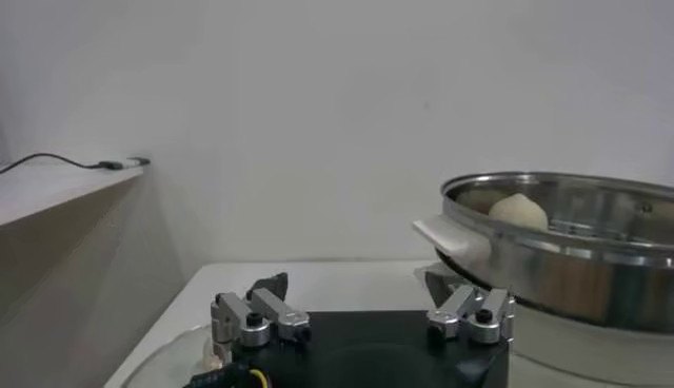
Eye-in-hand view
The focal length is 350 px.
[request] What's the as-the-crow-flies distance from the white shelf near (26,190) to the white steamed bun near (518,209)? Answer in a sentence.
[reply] The distance of the white shelf near (26,190) from the white steamed bun near (518,209) is about 67.8 cm.
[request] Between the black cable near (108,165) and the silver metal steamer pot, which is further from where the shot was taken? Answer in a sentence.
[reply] Of the silver metal steamer pot and the black cable near (108,165), the one sitting further away is the black cable.
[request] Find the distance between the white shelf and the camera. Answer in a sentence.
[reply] Looking through the camera, the white shelf is about 47.8 cm away.
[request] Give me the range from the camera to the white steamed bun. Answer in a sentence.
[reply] Judging by eye, the white steamed bun is 46.4 cm from the camera.
